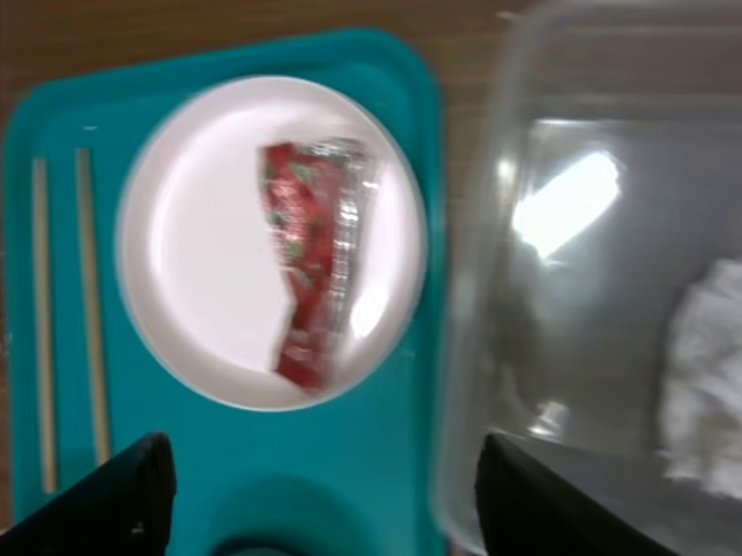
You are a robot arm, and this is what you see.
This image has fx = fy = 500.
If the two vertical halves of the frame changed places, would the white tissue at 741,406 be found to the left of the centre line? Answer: Yes.
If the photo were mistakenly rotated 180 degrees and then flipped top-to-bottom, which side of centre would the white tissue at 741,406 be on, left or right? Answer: Left.
